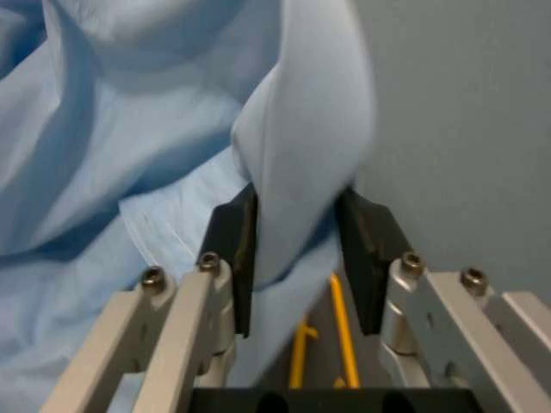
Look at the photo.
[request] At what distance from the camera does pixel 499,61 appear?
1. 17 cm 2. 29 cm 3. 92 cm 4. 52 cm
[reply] 2.
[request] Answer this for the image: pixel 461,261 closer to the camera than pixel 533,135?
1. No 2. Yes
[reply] 1.
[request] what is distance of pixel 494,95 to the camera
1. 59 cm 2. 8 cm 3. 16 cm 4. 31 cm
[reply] 4.
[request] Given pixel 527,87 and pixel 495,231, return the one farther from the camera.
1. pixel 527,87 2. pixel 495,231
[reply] 2.
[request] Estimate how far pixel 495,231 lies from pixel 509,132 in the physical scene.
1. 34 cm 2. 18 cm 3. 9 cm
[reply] 3.
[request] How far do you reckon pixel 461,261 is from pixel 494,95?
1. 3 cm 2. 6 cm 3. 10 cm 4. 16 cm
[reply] 4.
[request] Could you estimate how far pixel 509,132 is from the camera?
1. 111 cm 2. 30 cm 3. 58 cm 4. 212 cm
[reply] 2.
